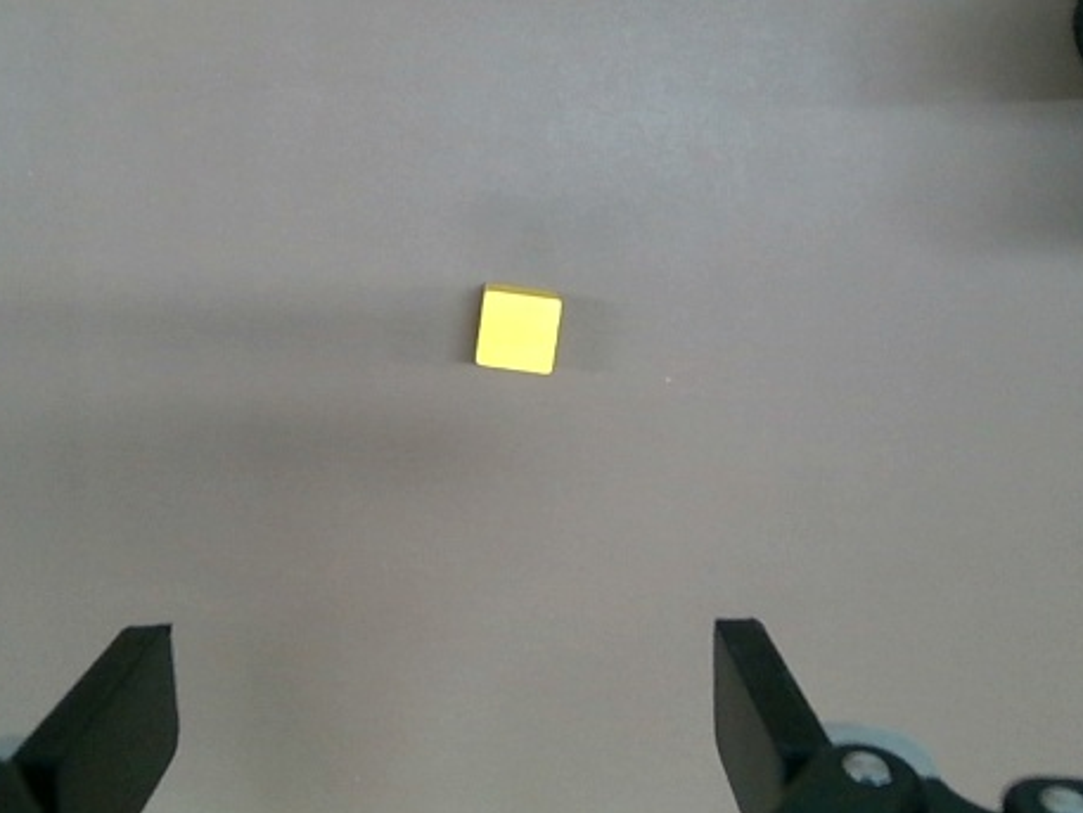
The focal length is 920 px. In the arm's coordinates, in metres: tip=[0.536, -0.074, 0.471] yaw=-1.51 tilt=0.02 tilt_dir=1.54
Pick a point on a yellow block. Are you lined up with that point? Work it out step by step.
Yellow block: at (520, 330)
Spot straight below the gripper: (498, 321)
Offset right in the image ≈ 0.015 m
Offset up in the image ≈ -0.006 m
Image right, in the arm's axes = (cos(yaw), sin(yaw)) = (cos(-1.51), sin(-1.51)) = (0.061, -0.998)
Image up, in the arm's axes = (-sin(yaw), cos(yaw)) = (0.998, 0.061)
Move = offset right × image right + offset up × image up = 0.015 × (0.061, -0.998) + (-0.006) × (0.998, 0.061) = (-0.005, -0.015) m
Goal = tip + move = (0.536, -0.074) + (-0.005, -0.015) = (0.531, -0.089) m
Length of the move = √((-0.005)² + (-0.015)²) = 0.016 m
Lined up (within 0.02 m)? 0.016 < 0.02, so yes
